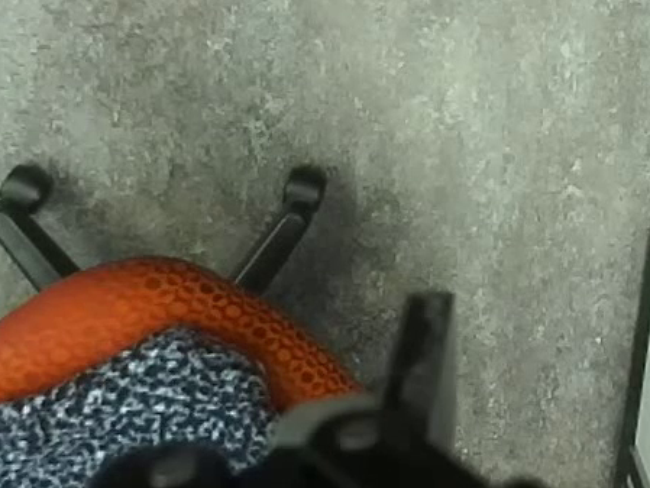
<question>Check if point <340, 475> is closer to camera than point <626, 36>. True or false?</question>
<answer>true</answer>
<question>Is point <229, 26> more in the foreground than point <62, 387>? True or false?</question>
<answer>false</answer>
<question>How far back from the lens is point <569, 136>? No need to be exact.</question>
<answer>1.4 meters</answer>
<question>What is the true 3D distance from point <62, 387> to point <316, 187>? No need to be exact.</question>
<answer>0.5 meters</answer>
